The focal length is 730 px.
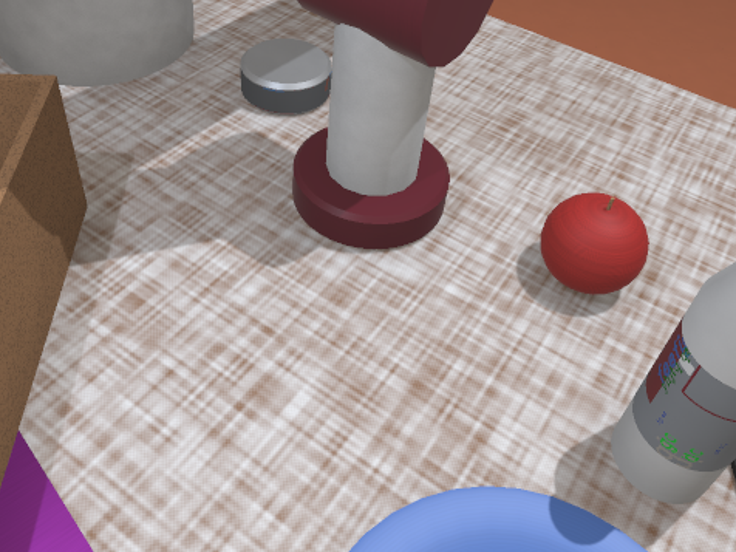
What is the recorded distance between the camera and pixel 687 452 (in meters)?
0.408

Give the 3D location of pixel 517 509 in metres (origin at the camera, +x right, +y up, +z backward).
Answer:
(0.082, -0.128, -0.422)

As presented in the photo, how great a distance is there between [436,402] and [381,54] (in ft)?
0.737

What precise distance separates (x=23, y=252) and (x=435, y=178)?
29.7cm

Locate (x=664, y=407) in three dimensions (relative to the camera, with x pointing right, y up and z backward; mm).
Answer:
(158, -69, -404)

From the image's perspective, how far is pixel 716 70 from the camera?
7.482 ft

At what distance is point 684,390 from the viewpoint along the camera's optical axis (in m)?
0.386

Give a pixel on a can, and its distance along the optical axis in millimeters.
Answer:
(285,76), 641 millimeters

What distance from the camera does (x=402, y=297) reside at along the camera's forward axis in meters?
0.531

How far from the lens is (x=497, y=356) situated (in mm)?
505

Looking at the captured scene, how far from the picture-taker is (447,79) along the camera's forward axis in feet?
2.370

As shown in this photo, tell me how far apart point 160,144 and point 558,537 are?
1.411 feet

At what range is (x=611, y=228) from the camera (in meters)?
0.501

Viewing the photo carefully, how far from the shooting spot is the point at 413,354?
49.9 cm
